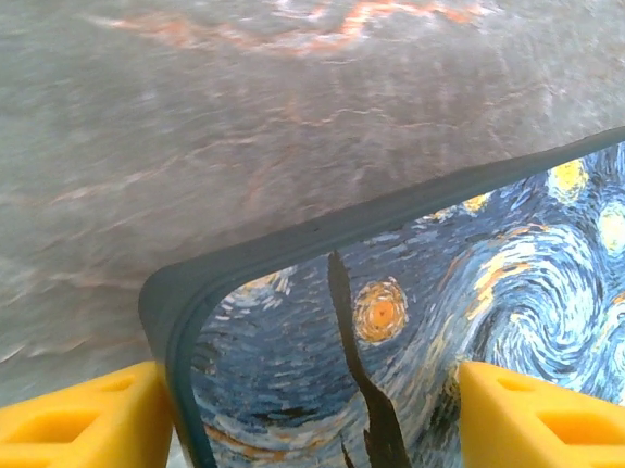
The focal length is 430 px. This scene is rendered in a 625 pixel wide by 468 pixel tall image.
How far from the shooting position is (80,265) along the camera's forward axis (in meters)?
0.125

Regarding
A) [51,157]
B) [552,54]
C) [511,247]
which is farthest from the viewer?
[552,54]

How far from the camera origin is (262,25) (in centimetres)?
15.4

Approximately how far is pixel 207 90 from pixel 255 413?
0.110 meters

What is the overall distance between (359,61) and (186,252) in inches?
4.08

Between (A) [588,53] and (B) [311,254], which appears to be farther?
(A) [588,53]

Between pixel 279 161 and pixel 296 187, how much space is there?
0.011 m

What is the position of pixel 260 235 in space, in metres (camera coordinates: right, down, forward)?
(-0.019, 0.000, 0.152)

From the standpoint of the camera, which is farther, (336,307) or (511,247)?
(511,247)

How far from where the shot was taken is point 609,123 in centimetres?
25.8

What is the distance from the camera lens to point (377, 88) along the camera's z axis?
0.178 m

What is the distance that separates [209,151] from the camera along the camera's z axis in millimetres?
144

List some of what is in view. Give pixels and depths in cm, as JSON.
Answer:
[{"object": "box", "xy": [422, 324], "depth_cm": 9.0}]

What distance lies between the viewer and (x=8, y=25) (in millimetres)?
118

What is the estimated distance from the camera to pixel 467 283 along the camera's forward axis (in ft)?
0.313

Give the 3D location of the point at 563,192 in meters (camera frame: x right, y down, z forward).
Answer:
(0.066, -0.011, 0.112)

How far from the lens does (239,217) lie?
0.487ft
